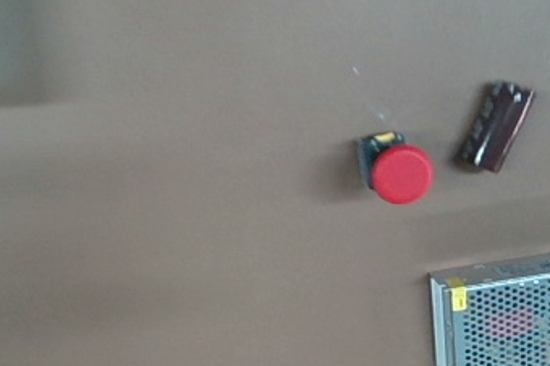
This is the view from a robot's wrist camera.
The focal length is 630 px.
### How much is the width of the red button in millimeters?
39

